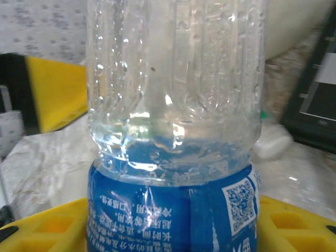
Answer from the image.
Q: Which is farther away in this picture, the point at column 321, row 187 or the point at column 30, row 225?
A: the point at column 321, row 187
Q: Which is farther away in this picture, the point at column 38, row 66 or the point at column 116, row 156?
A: the point at column 38, row 66
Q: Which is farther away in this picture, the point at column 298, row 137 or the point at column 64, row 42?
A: the point at column 64, row 42
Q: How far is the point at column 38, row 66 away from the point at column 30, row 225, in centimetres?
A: 12.3 centimetres
